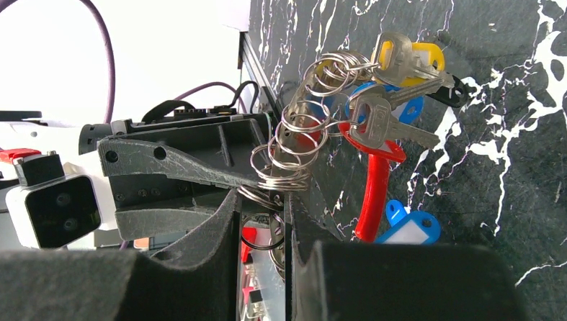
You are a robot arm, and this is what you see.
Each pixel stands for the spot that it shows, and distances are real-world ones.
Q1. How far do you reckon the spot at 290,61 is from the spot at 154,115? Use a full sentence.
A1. The spot at 154,115 lies at a distance from the spot at 290,61 of about 21.8 cm.

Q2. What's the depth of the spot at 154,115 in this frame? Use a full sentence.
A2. From where the picture was taken, the spot at 154,115 is about 32.2 cm away.

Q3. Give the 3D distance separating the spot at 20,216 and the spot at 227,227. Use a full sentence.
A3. The distance separating the spot at 20,216 and the spot at 227,227 is roughly 17.1 cm.

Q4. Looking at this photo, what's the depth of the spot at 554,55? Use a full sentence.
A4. The z-distance from the camera to the spot at 554,55 is 13.8 cm.

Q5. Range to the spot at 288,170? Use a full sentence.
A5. Measured from the camera, the spot at 288,170 is 15.2 cm away.

